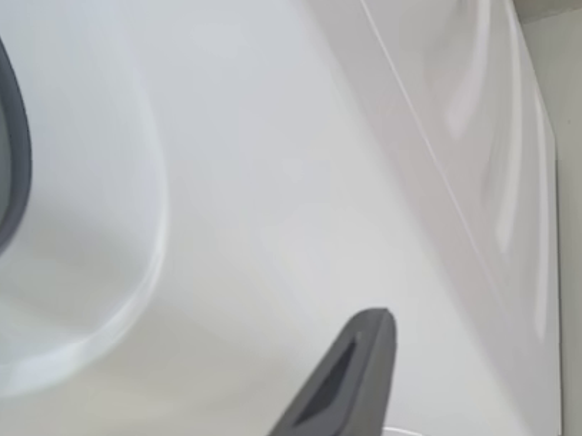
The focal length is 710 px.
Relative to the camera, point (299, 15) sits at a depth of 10.2in.
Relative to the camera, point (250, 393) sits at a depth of 16.9in.
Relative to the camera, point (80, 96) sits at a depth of 13.1in.
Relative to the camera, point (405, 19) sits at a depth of 13.6in.
